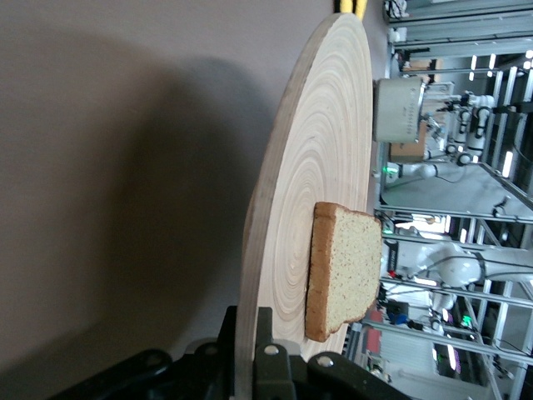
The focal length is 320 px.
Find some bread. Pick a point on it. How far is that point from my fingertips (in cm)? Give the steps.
Where the fingertips would meet: pixel (248, 325), depth ≈ 16.4 cm
Bread: pixel (341, 266), depth ≈ 26.9 cm
Forward = object depth − fingertip depth = 26.9 − 16.4 = 10.5 cm
Right of the fingertips ≈ 7.0 cm
Down from the fingertips ≈ -1.0 cm
Total distance = √(forward² + right² + down²) = √(10.5² + 7.0² + (-1.0)²) = 12.7 cm
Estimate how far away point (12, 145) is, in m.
0.110
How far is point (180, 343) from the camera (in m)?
0.212
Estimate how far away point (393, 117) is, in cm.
125.4
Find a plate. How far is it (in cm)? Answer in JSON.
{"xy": [309, 182], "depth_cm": 23.4}
